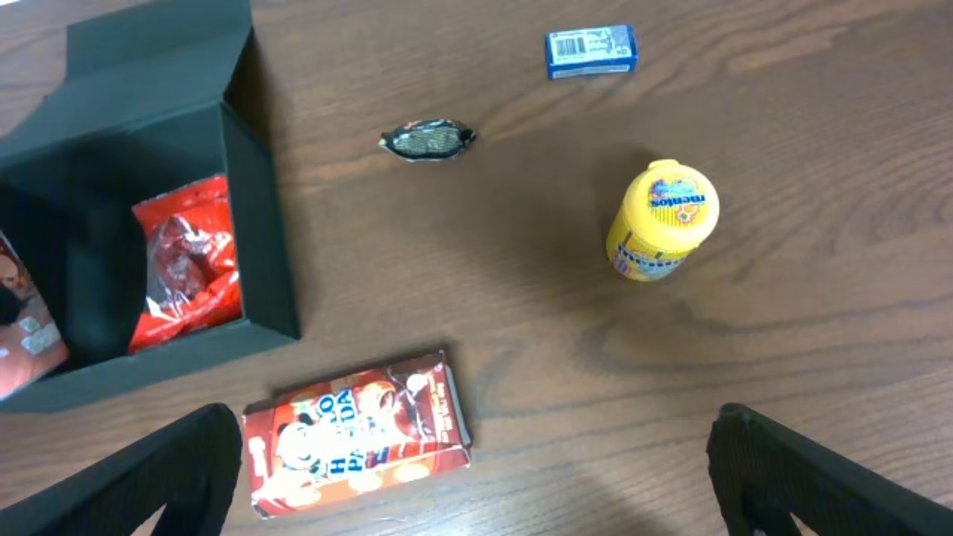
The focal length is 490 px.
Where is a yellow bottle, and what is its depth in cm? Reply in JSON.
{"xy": [666, 218], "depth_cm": 29.2}
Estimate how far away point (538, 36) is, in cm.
46.0
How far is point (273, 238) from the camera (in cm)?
38.8
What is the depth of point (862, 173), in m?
0.386
